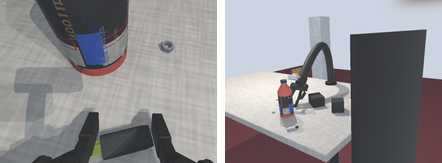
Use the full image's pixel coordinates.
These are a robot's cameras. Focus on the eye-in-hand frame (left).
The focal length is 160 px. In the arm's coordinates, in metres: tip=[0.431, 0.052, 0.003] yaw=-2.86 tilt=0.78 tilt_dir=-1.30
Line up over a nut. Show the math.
Nut: pixel (168, 44)
Going straight down, the gripper lands at: (125, 124)
Offset right in the image ≈ 0.050 m
Offset up in the image ≈ 0.092 m
Image right, in the arm's axes = (cos(yaw), sin(yaw)) = (cos(-2.86), sin(-2.86)) = (-0.961, -0.278)
Image up, in the arm's axes = (-sin(yaw), cos(yaw)) = (0.278, -0.961)
Move = offset right · image right + offset up · image up = 0.050 · (-0.961, -0.278) + 0.092 · (0.278, -0.961) = (-0.022, -0.102) m
Target = tip + move = (0.431, 0.052) + (-0.022, -0.102) = (0.409, -0.050) m
Length of the move = √((-0.022)² + (-0.102)²) = 0.104 m
Already lined up (within 0.02 m)? 0.104 ≥ 0.02, so no
